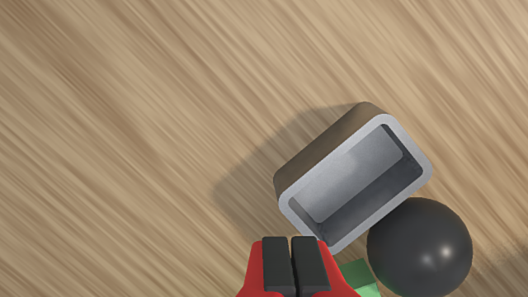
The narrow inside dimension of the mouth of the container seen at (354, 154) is 1.7 in.
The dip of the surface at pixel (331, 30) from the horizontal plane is 0°.
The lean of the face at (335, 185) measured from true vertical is 90°.
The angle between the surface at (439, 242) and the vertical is 57°.
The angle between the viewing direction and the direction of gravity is 15°.
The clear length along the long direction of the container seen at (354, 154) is 3.0 in.
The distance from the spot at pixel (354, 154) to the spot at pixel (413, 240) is 2.8 in.
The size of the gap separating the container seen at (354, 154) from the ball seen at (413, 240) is 0.2 in.
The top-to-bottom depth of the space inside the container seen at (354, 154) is 1.5 in.
